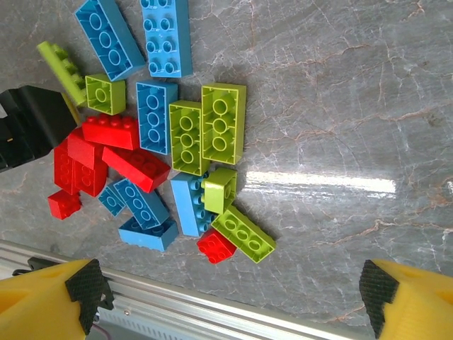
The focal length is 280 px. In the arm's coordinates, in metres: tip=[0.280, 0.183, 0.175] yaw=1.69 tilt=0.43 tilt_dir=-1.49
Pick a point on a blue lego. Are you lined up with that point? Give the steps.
Blue lego: at (165, 17)
Spot straight below the gripper: (312, 135)
Error right in the picture ≈ -0.117 m
Error up in the picture ≈ 0.088 m
Picture right, in the arm's axes = (cos(yaw), sin(yaw)) = (cos(1.69), sin(1.69)) = (-0.119, 0.993)
Picture up, in the arm's axes = (-sin(yaw), cos(yaw)) = (-0.993, -0.119)
Move = error right · picture right + error up · picture up = -0.117 · (-0.119, 0.993) + 0.088 · (-0.993, -0.119) = (-0.073, -0.127) m
New position = tip + move = (0.280, 0.183) + (-0.073, -0.127) = (0.207, 0.056) m
Length of the move = √((-0.073)² + (-0.127)²) = 0.146 m
Lined up (within 0.02 m)? 0.146 ≥ 0.02, so no
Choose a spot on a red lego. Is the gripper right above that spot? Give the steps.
Red lego: at (213, 244)
Spot straight below the gripper: (312, 135)
Error right in the picture ≈ -0.084 m
Error up in the picture ≈ -0.127 m
Picture right, in the arm's axes = (cos(yaw), sin(yaw)) = (cos(1.69), sin(1.69)) = (-0.119, 0.993)
Picture up, in the arm's axes = (-sin(yaw), cos(yaw)) = (-0.993, -0.119)
Move = error right · picture right + error up · picture up = -0.084 · (-0.119, 0.993) + (-0.127) · (-0.993, -0.119) = (0.136, -0.068) m
New position = tip + move = (0.280, 0.183) + (0.136, -0.068) = (0.416, 0.115) m
Length of the move = √(0.136² + (-0.068)²) = 0.152 m
Lined up (within 0.02 m)? 0.152 ≥ 0.02, so no
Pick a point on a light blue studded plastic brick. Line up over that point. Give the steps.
Light blue studded plastic brick: at (146, 207)
Spot straight below the gripper: (312, 135)
Error right in the picture ≈ -0.168 m
Error up in the picture ≈ -0.102 m
Picture right, in the arm's axes = (cos(yaw), sin(yaw)) = (cos(1.69), sin(1.69)) = (-0.119, 0.993)
Picture up, in the arm's axes = (-sin(yaw), cos(yaw)) = (-0.993, -0.119)
Move = error right · picture right + error up · picture up = -0.168 · (-0.119, 0.993) + (-0.102) · (-0.993, -0.119) = (0.121, -0.155) m
New position = tip + move = (0.280, 0.183) + (0.121, -0.155) = (0.401, 0.028) m
Length of the move = √(0.121² + (-0.155)²) = 0.197 m
Lined up to begin with (within 0.02 m)? 0.197 ≥ 0.02, so no
